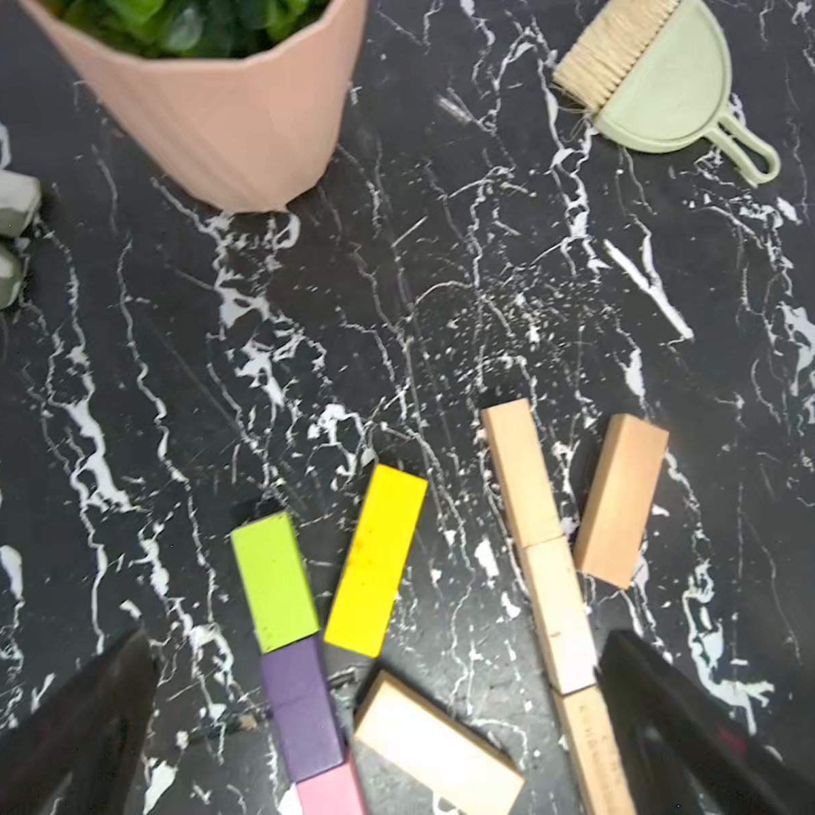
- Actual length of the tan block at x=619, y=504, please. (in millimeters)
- 89 mm.
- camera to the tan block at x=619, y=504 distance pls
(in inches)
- 10.3 in.
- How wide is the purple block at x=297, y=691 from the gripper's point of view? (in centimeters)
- 3.0 cm.
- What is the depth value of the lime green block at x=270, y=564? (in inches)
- 9.4 in.
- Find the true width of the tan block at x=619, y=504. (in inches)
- 1.4 in.
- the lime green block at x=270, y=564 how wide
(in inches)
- 1.2 in.
